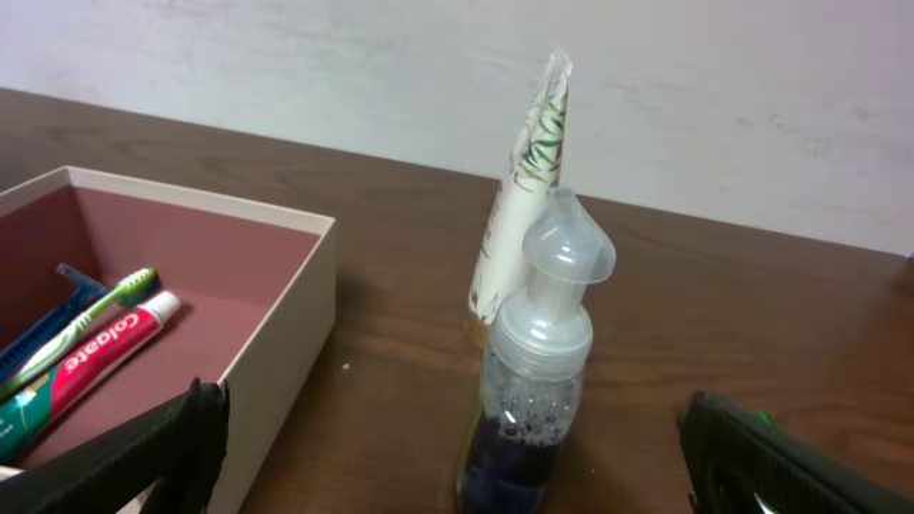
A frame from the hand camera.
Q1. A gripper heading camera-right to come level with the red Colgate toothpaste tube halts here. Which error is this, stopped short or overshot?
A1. overshot

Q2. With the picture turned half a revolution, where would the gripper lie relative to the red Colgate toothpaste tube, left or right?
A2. left

